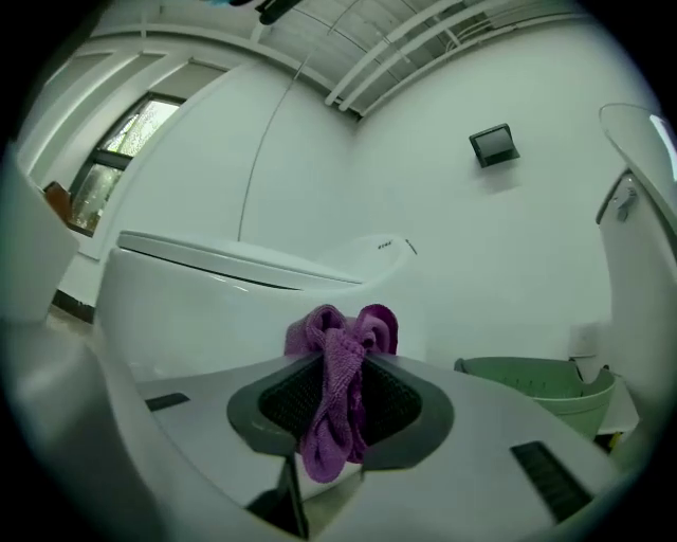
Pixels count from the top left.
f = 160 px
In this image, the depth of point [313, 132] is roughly 49 in.
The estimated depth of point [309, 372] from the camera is 3 in.
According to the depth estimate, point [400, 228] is 30 in from the camera.
